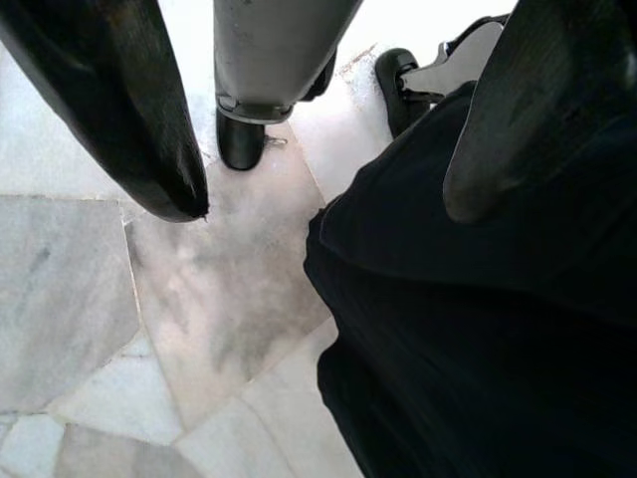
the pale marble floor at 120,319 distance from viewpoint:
23.4 inches.
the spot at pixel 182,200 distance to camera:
3.2 inches.
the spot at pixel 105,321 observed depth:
23.2 inches.
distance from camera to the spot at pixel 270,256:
24.7 inches.
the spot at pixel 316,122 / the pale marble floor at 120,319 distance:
16.7 inches.
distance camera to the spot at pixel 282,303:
25.0 inches.
